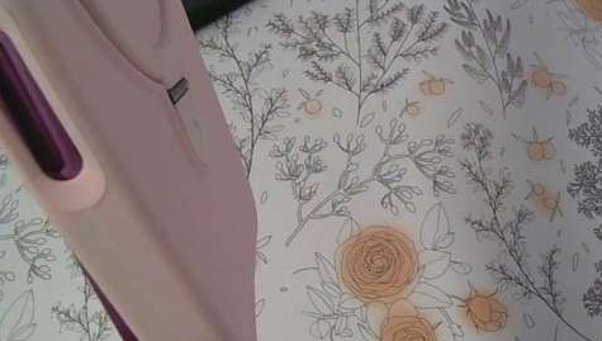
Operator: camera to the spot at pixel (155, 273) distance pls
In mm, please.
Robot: Around 79 mm.
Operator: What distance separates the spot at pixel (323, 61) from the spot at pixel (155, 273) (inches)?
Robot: Somewhere around 10 in.
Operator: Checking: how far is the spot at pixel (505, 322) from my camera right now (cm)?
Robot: Looks like 24 cm.
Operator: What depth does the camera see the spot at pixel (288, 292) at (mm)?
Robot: Close to 263 mm.
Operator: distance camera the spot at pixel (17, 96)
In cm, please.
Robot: 7 cm, roughly.
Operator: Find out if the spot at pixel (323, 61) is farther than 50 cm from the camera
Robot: no
